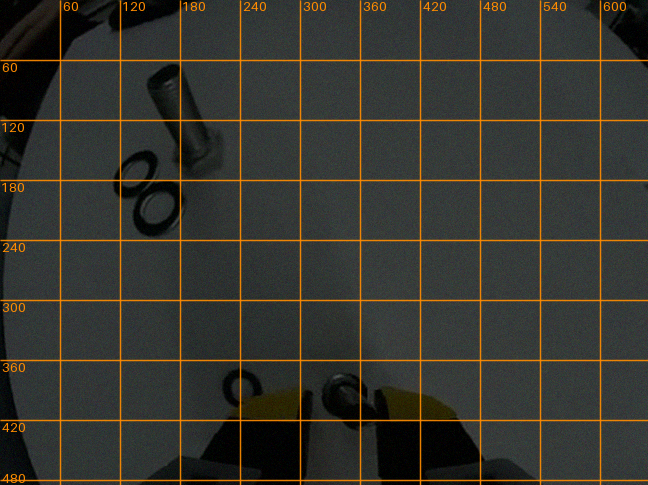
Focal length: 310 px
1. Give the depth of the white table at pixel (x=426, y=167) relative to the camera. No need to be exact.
179 mm
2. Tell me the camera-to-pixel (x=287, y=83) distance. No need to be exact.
206 mm
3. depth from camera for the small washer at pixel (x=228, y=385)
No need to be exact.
132 mm
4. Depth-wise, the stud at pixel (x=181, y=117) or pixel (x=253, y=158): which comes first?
The stud at pixel (x=181, y=117)
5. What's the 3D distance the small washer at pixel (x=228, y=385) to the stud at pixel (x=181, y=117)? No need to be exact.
134 mm
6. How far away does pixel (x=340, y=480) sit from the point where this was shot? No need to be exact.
115 mm
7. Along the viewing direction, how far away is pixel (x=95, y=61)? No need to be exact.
238 mm
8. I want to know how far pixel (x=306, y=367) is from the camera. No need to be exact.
137 mm
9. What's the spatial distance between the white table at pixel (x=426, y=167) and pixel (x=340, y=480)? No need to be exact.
180 mm
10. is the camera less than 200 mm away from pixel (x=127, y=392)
Yes
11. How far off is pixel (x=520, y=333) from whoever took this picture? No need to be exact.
142 mm
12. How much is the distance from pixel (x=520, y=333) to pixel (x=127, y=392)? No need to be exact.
216 mm
